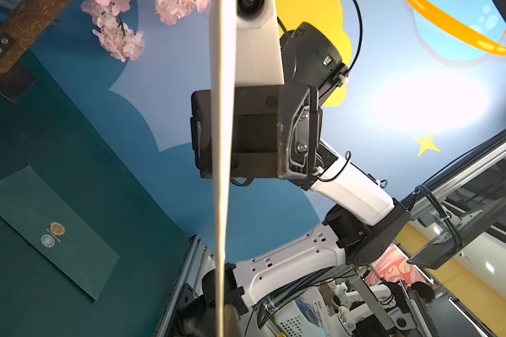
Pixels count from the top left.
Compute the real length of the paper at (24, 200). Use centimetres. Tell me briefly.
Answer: Roughly 21.4 cm.
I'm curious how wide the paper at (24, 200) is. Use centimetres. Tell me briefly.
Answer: Looks like 8.8 cm.
